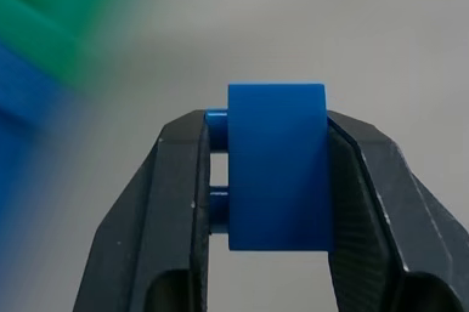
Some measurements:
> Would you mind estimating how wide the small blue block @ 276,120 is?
17 mm.
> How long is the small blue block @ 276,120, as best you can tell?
30 mm.
